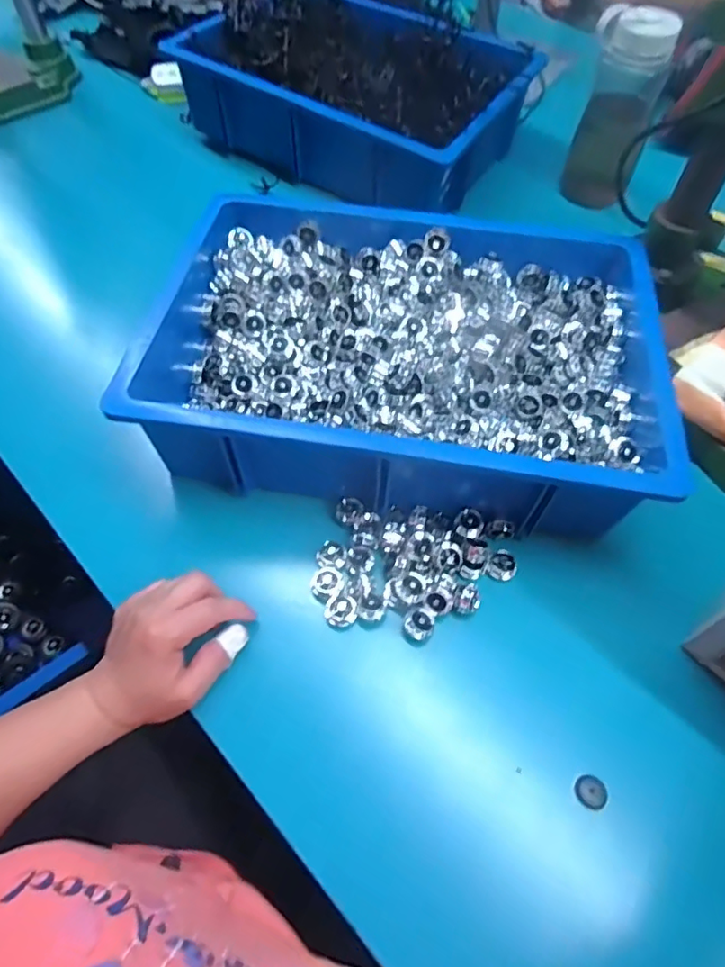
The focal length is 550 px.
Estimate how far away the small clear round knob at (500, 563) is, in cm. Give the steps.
Edges: (501, 549), (501, 582)
Actual size ≈ 2.8 cm
Size in pixels = 582 − 549 = 33 px
Distance from the camera = focal length × actual size ÷ size in pixels = 550 × 2.8 ÷ 33 = 46.7 cm
